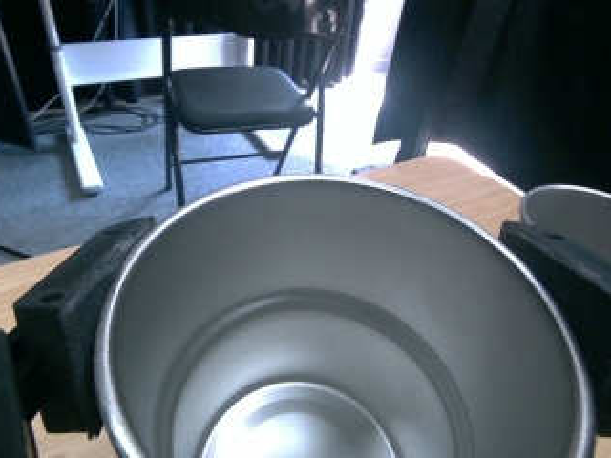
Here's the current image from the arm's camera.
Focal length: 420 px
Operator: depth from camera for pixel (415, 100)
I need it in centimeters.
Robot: Pixel (415, 100) sits about 148.1cm away.
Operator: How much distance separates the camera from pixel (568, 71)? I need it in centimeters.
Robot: 123.7cm.
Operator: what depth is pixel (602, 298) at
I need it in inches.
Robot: About 2.8in from the camera.
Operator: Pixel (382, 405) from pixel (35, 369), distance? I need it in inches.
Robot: approx 2.9in
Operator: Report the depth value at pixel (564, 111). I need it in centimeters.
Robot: It's roughly 126.9cm from the lens.
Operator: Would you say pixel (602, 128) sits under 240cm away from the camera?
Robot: yes
